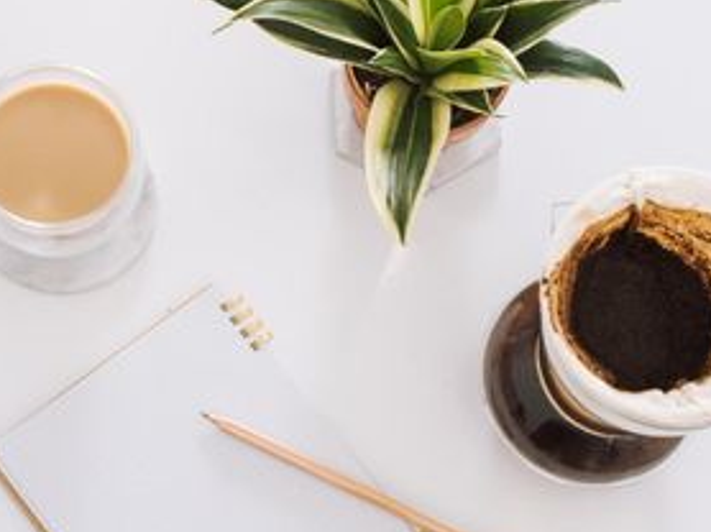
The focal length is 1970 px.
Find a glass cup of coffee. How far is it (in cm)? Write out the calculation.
Pixel: (57, 180)
Edges: (31, 67), (83, 290)
Size in the image = √((83 − 31)² + (290 − 67)²) = 229 px
Physical size ≈ 11.3 cm
Distance from the camera = focal length × physical size ÷ size in the image = 1970 × 11.3 ÷ 229 = 97.2 cm
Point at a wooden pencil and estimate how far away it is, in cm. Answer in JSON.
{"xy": [361, 492], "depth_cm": 96.9}
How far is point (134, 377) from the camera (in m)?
0.987
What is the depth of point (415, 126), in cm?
87.4
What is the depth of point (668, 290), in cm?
89.5
